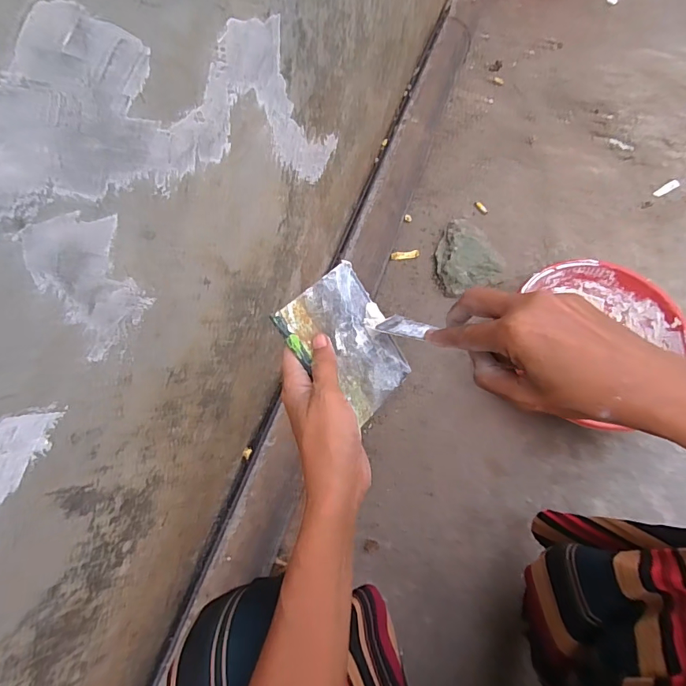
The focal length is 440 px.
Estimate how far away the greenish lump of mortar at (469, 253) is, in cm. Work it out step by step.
Edges: (457, 218), (457, 297)
Actual span ≈ 14.0 cm
Span in the image = 297 − 218 = 79 px
Depth = focal length × actual span / span in the image = 440 × 14.0 / 79 = 78.0 cm
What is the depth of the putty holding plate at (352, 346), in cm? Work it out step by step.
Edges: (306, 289), (388, 396)
Actual span ≈ 11.2 cm
Span in the image = √((388 − 306)² + (396 − 289)²) = 135 px
Depth = focal length × actual span / span in the image = 440 × 11.2 / 135 = 36.5 cm
